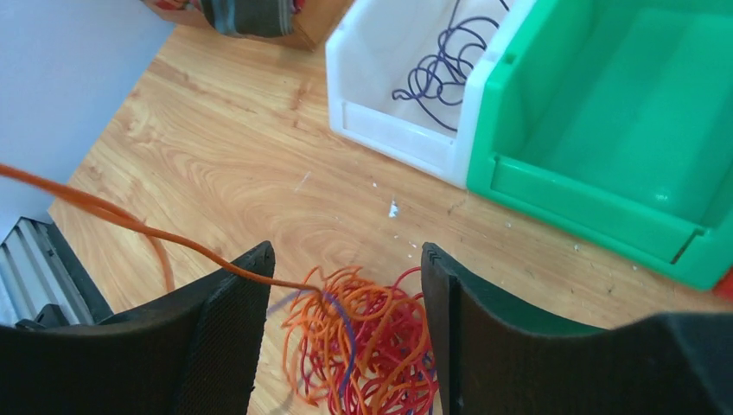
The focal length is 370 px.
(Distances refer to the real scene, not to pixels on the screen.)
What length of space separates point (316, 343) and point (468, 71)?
0.229m

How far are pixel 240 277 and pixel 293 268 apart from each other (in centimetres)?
19.2

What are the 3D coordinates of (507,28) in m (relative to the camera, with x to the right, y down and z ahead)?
(0.076, -0.093, 0.194)

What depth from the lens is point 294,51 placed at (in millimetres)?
400

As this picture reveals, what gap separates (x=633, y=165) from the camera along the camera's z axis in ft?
0.706

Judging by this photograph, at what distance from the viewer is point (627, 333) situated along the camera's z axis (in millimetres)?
40

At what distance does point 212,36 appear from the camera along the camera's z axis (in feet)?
1.611

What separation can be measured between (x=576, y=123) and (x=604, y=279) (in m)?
0.100

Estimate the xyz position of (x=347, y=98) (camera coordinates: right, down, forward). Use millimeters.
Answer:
(-12, -79, 276)

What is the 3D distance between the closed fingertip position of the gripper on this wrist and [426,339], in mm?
97

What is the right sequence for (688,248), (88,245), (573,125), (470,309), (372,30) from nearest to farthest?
1. (470,309)
2. (688,248)
3. (573,125)
4. (372,30)
5. (88,245)

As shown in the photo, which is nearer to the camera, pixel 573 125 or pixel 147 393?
pixel 147 393

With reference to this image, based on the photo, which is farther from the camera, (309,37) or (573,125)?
(309,37)

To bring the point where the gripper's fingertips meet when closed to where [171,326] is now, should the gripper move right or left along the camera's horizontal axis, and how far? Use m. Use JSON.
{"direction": "left", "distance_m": 0.031}

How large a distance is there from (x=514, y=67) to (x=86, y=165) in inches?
22.54

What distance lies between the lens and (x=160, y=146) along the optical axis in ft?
1.478

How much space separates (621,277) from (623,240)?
0.119 feet

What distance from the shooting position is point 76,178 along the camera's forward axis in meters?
0.518

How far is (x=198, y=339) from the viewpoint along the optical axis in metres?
0.081

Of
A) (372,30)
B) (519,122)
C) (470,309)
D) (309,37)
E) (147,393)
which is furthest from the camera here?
(309,37)

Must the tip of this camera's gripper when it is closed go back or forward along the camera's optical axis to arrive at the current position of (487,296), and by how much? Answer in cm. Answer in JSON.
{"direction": "back", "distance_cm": 5.9}

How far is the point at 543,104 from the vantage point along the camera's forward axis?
239 millimetres

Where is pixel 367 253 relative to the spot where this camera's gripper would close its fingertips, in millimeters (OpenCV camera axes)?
(9, 16, 124)

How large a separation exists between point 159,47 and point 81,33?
9.6 cm

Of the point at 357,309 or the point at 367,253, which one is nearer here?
the point at 357,309

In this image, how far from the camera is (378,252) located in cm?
27.0

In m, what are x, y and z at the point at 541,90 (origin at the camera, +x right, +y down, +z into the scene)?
(0.109, -0.070, 0.226)
